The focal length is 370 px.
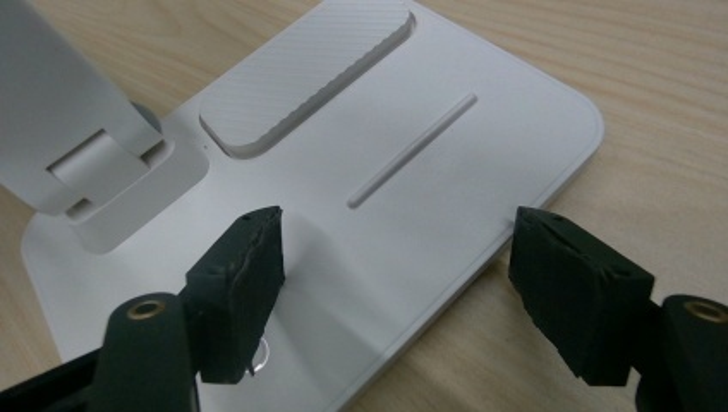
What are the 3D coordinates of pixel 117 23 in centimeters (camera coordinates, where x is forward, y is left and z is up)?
(22.1, 14.7, 10.9)

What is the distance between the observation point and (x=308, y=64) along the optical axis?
0.487 ft

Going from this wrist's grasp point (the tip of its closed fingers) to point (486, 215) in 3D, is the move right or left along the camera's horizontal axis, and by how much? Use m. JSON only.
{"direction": "right", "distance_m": 0.029}

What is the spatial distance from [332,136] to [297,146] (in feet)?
0.04

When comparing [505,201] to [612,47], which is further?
[612,47]

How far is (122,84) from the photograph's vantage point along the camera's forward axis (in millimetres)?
191

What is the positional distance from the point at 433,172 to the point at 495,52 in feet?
0.19

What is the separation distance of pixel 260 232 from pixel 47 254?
100mm

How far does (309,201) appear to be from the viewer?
0.11m

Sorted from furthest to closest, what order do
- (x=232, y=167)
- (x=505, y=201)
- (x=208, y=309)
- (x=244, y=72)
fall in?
(x=244, y=72) > (x=232, y=167) > (x=505, y=201) > (x=208, y=309)

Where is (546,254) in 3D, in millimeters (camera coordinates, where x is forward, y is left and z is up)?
(77, -38, -10)

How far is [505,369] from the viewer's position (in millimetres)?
99

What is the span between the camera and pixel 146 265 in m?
0.11

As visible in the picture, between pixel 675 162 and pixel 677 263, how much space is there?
3.4 centimetres

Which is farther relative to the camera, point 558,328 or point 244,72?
point 244,72

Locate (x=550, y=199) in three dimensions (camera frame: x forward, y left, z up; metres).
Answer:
(0.111, -0.056, 0.002)

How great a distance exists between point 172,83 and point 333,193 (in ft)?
0.41

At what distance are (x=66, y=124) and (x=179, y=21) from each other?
0.424 feet

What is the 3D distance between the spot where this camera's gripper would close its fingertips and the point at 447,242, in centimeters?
1.7

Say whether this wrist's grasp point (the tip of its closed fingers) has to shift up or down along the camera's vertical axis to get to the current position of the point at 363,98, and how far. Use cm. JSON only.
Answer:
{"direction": "up", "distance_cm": 4.7}

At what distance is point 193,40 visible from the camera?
197 millimetres

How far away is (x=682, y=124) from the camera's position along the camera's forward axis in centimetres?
12.1

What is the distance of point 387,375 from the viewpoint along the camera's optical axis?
0.10 metres

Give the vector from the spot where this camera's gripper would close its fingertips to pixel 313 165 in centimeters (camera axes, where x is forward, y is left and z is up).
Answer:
(0.8, 2.5, 1.9)

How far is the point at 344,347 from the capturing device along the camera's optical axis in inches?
4.14

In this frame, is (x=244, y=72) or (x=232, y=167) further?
(x=244, y=72)

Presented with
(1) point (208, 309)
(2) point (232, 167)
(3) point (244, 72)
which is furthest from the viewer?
(3) point (244, 72)
